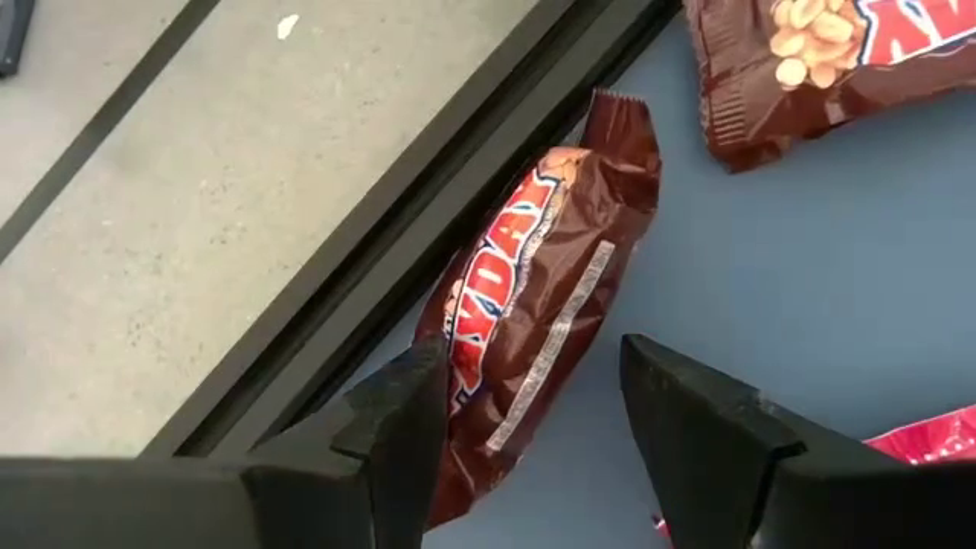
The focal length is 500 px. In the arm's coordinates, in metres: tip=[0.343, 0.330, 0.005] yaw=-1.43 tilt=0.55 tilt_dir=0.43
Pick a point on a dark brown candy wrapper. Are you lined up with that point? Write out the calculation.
Dark brown candy wrapper: pixel (542, 290)
Spot straight below the gripper: (537, 365)
Gap right in the image ≈ 0.003 m
Gap up in the image ≈ 0.014 m
Image right, in the arm's axes = (cos(yaw), sin(yaw)) = (cos(-1.43), sin(-1.43)) = (0.140, -0.990)
Image up, in the arm's axes = (-sin(yaw), cos(yaw)) = (0.990, 0.140)
Move = gap right · image right + gap up · image up = 0.003 · (0.140, -0.990) + 0.014 · (0.990, 0.140) = (0.014, -0.001) m
Target = tip + move = (0.343, 0.330) + (0.014, -0.001) = (0.357, 0.329) m
Length of the move = √(0.014² + (-0.001)²) = 0.014 m
Lined up (within 0.02 m)? 0.014 < 0.02, so yes
